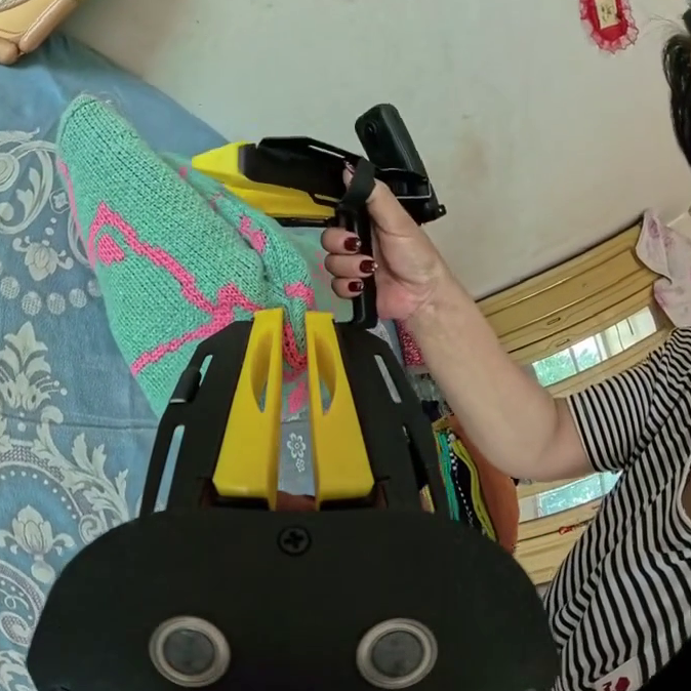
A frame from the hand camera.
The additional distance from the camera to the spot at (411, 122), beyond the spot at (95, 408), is three hundred eighty-six millimetres.
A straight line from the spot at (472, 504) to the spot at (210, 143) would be one thousand fifty-six millimetres long.
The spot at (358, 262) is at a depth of one hundred ninety-five millimetres.
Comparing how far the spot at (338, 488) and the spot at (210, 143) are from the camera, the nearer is the spot at (338, 488).
